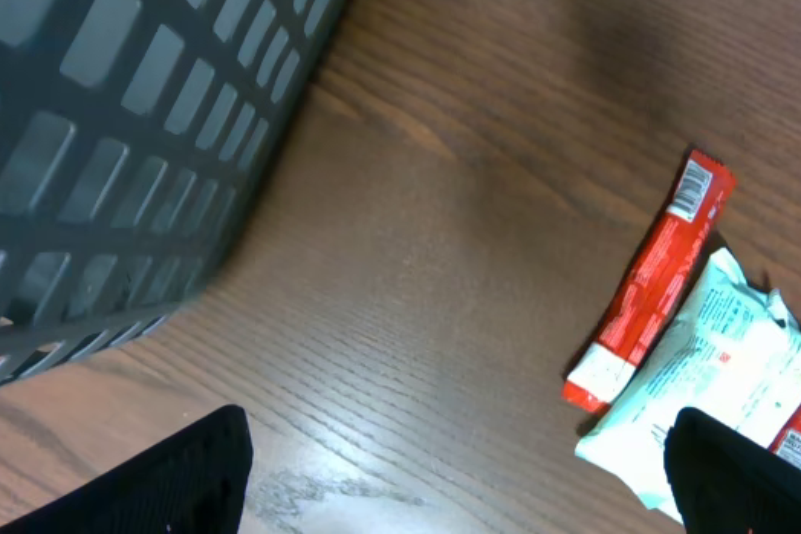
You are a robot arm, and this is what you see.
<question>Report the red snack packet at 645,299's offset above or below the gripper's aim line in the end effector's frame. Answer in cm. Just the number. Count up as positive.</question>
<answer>-6.5</answer>
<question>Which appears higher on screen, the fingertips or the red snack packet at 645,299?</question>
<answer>the red snack packet at 645,299</answer>
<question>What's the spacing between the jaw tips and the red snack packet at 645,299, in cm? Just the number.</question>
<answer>20.2</answer>
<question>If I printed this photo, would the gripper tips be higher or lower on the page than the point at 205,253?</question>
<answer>lower</answer>
